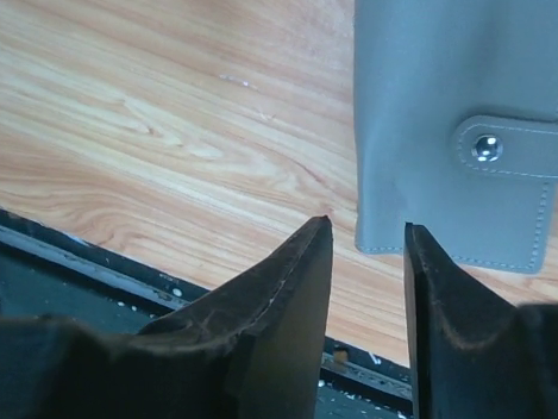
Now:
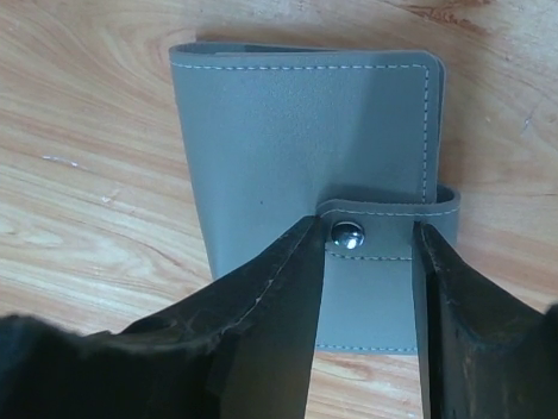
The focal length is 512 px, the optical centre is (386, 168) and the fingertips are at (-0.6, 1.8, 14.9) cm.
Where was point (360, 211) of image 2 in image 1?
[500, 126]
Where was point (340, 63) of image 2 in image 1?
out of view
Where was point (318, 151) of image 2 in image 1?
[470, 72]
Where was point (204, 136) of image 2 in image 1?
[375, 53]
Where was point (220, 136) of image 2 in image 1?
[389, 53]
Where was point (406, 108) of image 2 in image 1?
[553, 37]
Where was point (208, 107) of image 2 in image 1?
[384, 27]
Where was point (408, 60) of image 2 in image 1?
out of view
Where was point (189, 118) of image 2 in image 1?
[364, 36]
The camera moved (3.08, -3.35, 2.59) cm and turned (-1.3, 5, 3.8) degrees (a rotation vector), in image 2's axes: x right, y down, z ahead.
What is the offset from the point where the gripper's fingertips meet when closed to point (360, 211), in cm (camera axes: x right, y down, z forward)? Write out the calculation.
Match in image 1: (500, 126)
Lens distortion: small
Without the rotation = (500, 126) rotated by (1.3, -5, -3.8) degrees = (451, 109)
Disparity in y = 109 − 211 = -102 px
Pixels from centre = 109 − 168 = -59 px
Depth = (focal length × move down − pixels from centre × move ahead) / disparity = (512 × (-3.35) − (-59) × 2.59) / (-102) = (-1715.2 − (-152.81)) / (-102) = -1562.39 / (-102) = 15.3 cm
Right of the camera = (x − centre x) × depth / focal length = (360 − 386) × 15.3 / 512 = -0.8 cm
Down from the camera = (y − centre y) × depth / focal length = (211 − 168) × 15.3 / 512 = 1.3 cm
From the fingertips = (right, down, depth) − fingertips = (-0.8, 1.3, 15.3) − (-0.6, 1.8, 14.9) = (-0.2, -0.5, 0.4) cm
Would the fingertips close on that exact spot? maybe
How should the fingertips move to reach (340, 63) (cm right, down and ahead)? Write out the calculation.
Match in image 1: out of view, so can't triangulate
Depth ≈ 13.2 cm
Right of the camera = (x − centre x) × depth / focal length = (340 − 386) × 13.2 / 512 = -1.2 cm
Down from the camera = (y − centre y) × depth / focal length = (63 − 168) × 13.2 / 512 = -2.7 cm
From the fingertips = (right, down, depth) − fingertips = (-1.2, -2.7, 13.2) − (-0.6, 1.8, 14.9) = (-0.6, -4.5, -1.7) cm
Would the fingertips close on that exact spot? no
